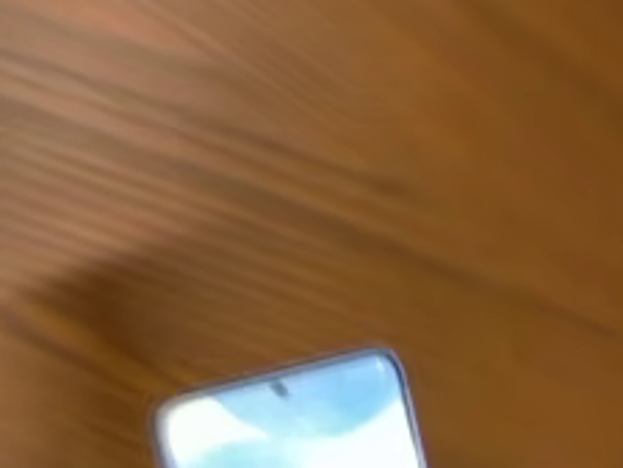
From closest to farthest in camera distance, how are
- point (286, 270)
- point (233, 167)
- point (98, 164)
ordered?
point (98, 164) < point (233, 167) < point (286, 270)

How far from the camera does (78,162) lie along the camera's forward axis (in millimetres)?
334

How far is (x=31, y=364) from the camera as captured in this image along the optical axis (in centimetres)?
34.1

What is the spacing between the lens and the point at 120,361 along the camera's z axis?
36.1 cm

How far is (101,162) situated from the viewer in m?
0.338

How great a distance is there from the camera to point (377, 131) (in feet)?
1.313

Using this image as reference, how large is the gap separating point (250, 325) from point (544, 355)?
0.176 metres

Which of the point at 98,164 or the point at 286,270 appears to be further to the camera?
the point at 286,270

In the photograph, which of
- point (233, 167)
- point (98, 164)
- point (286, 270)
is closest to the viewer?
point (98, 164)

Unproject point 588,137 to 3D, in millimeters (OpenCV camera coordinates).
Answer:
(132, -47, 464)

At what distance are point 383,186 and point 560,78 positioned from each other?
106mm

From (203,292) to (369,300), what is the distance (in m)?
0.084

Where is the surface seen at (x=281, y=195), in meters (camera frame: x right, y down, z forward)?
(-0.014, -0.016, 0.382)

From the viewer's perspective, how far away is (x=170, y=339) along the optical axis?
371mm

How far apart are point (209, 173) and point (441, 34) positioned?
0.122 metres

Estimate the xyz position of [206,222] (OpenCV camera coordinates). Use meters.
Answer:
(-0.044, -0.004, 0.367)

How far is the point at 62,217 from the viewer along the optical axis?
1.099ft

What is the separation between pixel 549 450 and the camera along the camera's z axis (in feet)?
1.658

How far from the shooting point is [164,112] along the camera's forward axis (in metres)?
0.347

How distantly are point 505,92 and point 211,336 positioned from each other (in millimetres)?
176

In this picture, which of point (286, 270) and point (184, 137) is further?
point (286, 270)

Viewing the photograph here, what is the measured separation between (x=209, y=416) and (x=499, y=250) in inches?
10.14
